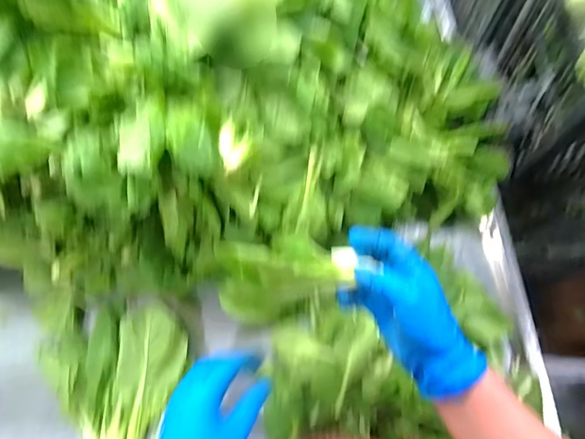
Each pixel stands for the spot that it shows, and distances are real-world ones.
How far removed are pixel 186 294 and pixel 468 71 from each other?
0.66 meters

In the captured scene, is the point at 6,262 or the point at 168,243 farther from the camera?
the point at 6,262

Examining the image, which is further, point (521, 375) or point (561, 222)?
point (561, 222)

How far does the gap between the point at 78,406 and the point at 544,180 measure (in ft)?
2.90

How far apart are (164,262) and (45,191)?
0.594 feet

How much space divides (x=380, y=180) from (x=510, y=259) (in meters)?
0.26

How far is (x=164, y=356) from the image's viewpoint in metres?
0.52

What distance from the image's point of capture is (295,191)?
19.53 inches

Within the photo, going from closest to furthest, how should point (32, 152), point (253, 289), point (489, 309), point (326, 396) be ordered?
point (253, 289) → point (32, 152) → point (326, 396) → point (489, 309)

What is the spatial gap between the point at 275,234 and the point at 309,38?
0.26 metres

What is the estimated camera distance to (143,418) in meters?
0.50

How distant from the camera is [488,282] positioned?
0.63m

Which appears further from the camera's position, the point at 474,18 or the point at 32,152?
the point at 474,18

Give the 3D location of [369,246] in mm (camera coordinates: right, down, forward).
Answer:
(79, 28, 382)

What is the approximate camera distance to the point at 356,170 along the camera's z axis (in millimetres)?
501

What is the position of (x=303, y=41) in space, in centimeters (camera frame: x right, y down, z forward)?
(1.5, -23.5, 49.0)

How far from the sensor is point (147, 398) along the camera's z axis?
506mm

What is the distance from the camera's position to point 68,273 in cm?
57.2

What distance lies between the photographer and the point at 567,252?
3.380 feet

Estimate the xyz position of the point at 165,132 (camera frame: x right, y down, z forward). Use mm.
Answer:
(-138, -94, 403)

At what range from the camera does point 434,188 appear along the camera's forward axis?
0.62m

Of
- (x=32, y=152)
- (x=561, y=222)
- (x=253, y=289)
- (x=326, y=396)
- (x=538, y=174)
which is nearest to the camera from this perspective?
(x=253, y=289)

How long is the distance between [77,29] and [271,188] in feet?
1.00
